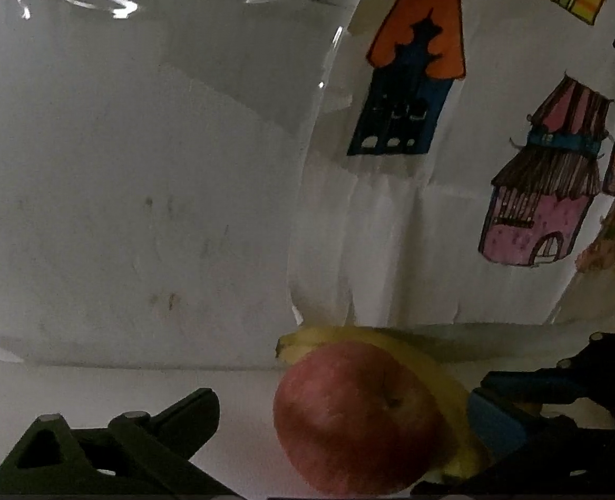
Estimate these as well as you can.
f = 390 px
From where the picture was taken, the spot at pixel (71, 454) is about 0.070 m away.
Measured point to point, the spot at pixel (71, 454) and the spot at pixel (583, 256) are 0.275 m apart.
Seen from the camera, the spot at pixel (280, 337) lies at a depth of 0.200 m.
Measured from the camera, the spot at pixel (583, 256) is 0.210 m away.
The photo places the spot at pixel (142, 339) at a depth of 0.189 m.
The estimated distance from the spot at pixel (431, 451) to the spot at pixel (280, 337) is 0.095 m.
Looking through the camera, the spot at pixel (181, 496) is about 0.058 m away.
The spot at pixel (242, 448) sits 0.163 m from the camera.
